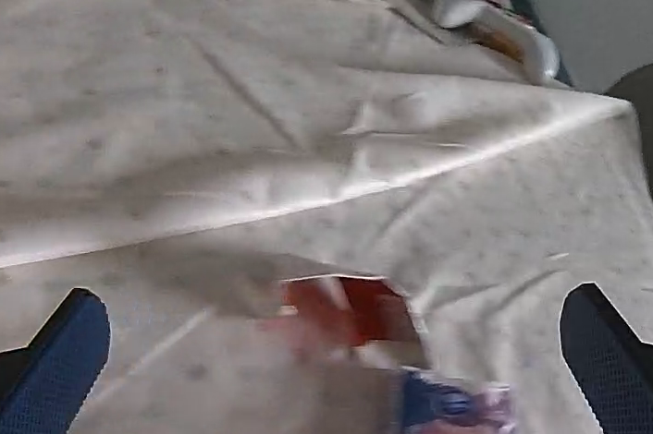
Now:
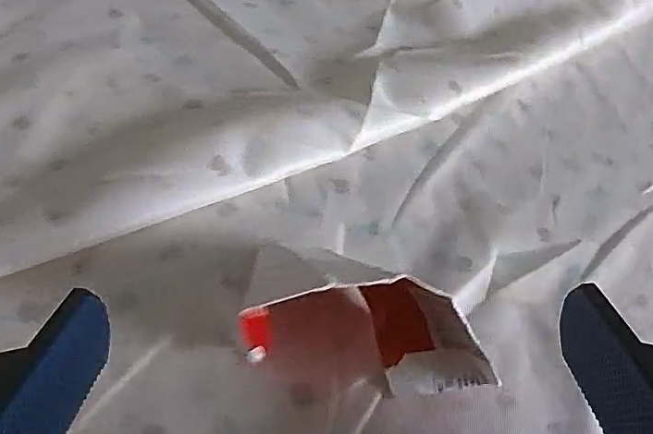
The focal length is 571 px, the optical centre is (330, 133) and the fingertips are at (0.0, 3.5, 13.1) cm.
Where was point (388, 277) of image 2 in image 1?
[370, 276]
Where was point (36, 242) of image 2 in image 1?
[116, 231]
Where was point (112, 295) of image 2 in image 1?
[170, 275]
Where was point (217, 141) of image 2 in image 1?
[243, 179]
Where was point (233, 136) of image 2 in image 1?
[254, 177]
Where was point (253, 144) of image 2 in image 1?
[268, 185]
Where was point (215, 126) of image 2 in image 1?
[241, 169]
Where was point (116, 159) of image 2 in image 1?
[170, 181]
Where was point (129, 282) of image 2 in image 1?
[180, 268]
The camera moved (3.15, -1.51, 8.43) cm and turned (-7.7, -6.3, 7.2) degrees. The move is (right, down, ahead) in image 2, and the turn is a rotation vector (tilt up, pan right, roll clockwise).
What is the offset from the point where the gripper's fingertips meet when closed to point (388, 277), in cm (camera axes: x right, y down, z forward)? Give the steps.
Same point in image 1: (370, 276)
Lens distortion: small
With the camera's turn undone = (370, 276) rotated by (7.7, 6.3, -7.2) degrees = (445, 188)
Disparity in y = 188 - 277 = -89 px
Pixels from centre = 188 - 133 = 55 px
Depth = (focal length · move down - pixels from centre · move ahead) / disparity = (571 · (-1.51) - 55 · 8.43) / (-89) = (-862.21 - 463.65) / (-89) = -1325.86 / (-89) = 14.9 cm
Right of the camera ≈ 1.6 cm
Down from the camera ≈ 3.9 cm
Offset = (right, down, depth) - fingertips = (1.6, 3.9, 14.9) - (0.0, 3.5, 13.1) = (1.6, 0.4, 1.8) cm
Between the fingers? no
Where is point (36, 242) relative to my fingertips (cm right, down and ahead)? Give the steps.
Same point in image 1: (116, 231)
Lens distortion: too large to triangulate
Depth ≈ 16.5 cm
Right of the camera ≈ -9.6 cm
Down from the camera ≈ 3.5 cm
Offset = (right, down, depth) - fingertips = (-9.6, 3.5, 16.5) - (0.0, 3.5, 13.1) = (-9.6, 0.0, 3.4) cm
Between the fingers? no
